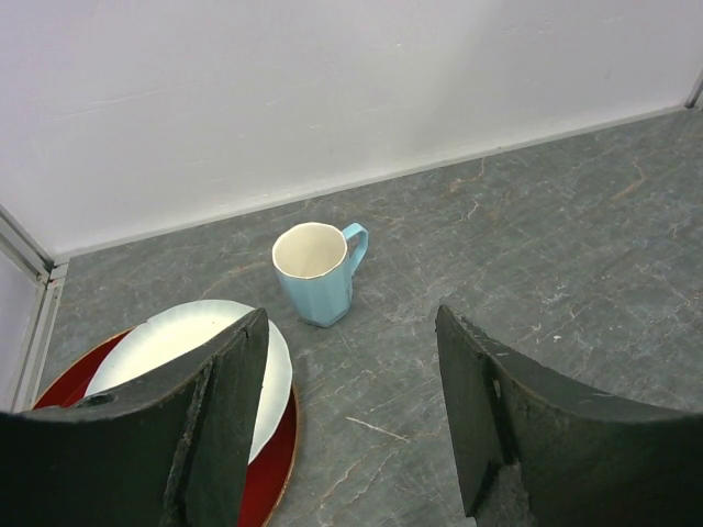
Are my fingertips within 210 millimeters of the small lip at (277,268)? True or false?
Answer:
false
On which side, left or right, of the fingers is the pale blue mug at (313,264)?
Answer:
left
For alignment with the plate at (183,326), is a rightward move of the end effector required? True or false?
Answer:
false
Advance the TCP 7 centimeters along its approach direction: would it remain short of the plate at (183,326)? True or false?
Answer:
true
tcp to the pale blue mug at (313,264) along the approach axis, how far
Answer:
24.2 centimeters
